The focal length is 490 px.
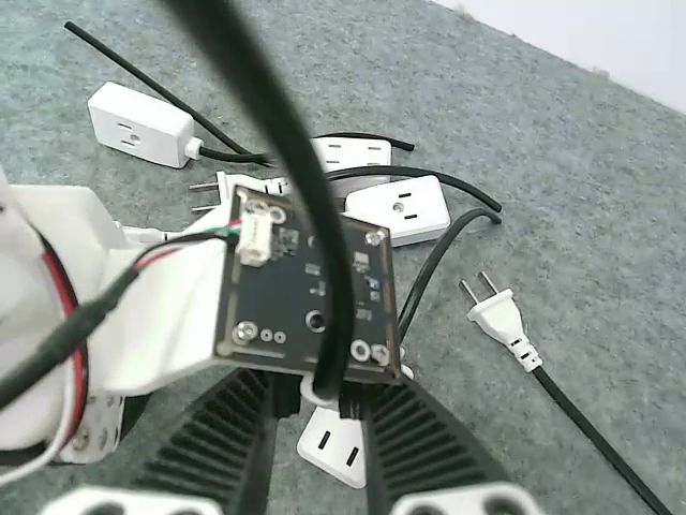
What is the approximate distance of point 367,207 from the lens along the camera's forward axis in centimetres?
24.2

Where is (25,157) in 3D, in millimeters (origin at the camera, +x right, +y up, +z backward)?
(-162, 49, -253)

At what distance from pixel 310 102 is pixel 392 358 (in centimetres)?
23.2

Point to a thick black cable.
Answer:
(280, 160)

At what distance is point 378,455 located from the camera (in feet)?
0.29

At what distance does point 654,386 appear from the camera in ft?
0.77

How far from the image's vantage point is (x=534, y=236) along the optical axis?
0.891ft

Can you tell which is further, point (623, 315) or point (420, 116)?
point (420, 116)

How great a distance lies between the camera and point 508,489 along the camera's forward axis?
0.243 ft

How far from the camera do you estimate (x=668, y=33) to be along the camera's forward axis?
343mm

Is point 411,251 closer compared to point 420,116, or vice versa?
point 411,251

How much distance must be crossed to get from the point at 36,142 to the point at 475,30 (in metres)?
0.31

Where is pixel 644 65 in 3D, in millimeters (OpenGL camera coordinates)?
(230, 140, -365)

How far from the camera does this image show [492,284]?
247 millimetres

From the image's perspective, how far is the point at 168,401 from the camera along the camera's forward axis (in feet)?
0.66

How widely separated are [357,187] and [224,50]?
19.5 cm

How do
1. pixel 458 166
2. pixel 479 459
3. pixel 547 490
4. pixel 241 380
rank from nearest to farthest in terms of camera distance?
pixel 479 459, pixel 241 380, pixel 547 490, pixel 458 166

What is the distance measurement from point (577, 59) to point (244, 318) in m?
0.39
